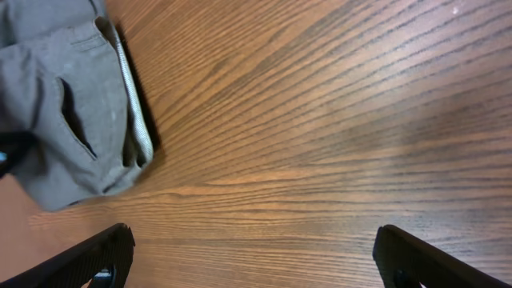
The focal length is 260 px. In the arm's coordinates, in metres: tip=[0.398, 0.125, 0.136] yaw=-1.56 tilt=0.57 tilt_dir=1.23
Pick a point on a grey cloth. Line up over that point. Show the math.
Grey cloth: pixel (70, 100)
Where the gripper would land: (344, 149)
Offset right in the image ≈ -0.374 m
Offset up in the image ≈ 0.025 m
Image right, in the arm's axes = (cos(yaw), sin(yaw)) = (cos(-1.56), sin(-1.56)) = (0.011, -1.000)
Image up, in the arm's axes = (-sin(yaw), cos(yaw)) = (1.000, 0.011)
Move = offset right × image right + offset up × image up = -0.374 × (0.011, -1.000) + 0.025 × (1.000, 0.011) = (0.021, 0.374) m
New position = tip + move = (0.398, 0.125) + (0.021, 0.374) = (0.419, 0.499) m
Length of the move = √(0.021² + 0.374²) = 0.375 m
Already lined up (within 0.02 m)? 0.375 ≥ 0.02, so no
